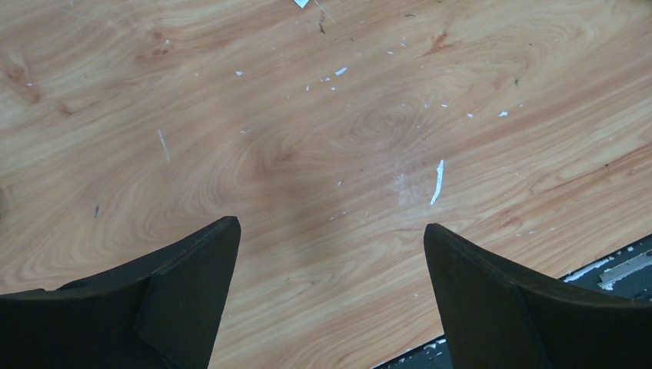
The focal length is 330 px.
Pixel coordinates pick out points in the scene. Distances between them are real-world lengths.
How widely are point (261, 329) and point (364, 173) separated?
0.442ft

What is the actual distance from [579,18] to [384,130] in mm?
173

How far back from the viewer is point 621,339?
0.162 ft

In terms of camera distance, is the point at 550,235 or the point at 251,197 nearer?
the point at 251,197

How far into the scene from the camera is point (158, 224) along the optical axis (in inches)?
8.95

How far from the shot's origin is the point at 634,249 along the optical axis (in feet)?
0.867

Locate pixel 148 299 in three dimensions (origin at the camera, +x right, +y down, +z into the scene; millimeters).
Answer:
(-43, 26, 78)

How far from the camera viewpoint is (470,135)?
24.5 cm

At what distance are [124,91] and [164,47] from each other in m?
0.040

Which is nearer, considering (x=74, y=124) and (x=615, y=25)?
(x=74, y=124)

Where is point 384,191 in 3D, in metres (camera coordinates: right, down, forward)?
(0.038, 0.003, 0.241)

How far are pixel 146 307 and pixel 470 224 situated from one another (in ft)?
0.745

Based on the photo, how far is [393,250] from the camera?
0.245 m

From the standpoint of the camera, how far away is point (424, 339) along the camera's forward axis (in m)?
0.251

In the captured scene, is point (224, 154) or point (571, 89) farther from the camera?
point (571, 89)

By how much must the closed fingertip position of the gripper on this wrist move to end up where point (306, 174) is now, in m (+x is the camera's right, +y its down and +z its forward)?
(-0.017, -0.028, 0.086)

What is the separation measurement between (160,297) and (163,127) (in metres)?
0.172

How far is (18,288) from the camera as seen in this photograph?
22.1 cm

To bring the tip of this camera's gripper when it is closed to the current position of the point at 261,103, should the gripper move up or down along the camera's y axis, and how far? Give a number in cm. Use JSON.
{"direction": "up", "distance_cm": 7.7}

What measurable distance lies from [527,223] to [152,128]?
0.282m

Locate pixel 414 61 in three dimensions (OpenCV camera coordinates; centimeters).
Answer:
(6.0, -9.1, 23.8)

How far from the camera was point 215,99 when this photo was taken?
22.6 cm

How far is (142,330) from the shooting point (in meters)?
0.076

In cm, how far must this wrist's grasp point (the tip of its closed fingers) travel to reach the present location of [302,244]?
9.4

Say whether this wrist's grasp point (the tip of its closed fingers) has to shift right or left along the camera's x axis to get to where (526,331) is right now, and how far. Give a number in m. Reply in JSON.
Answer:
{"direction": "right", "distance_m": 0.042}
